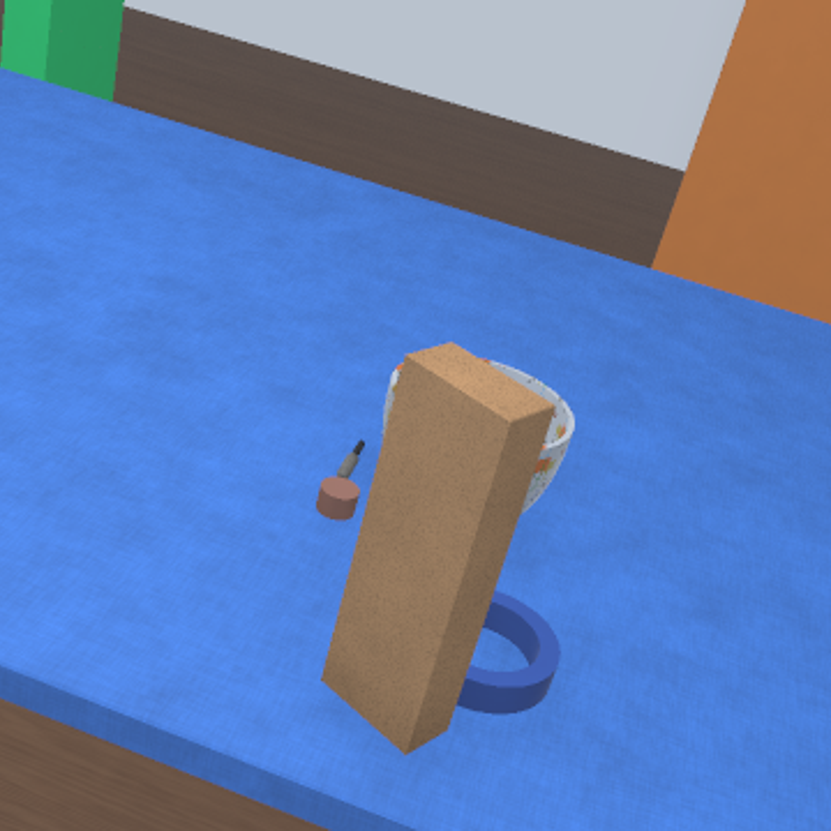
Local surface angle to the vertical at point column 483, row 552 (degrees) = 0
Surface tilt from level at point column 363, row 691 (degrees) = 90
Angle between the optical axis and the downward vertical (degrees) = 62
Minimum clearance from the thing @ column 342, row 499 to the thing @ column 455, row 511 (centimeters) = 16.1
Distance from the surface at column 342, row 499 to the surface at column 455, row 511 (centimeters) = 28.1
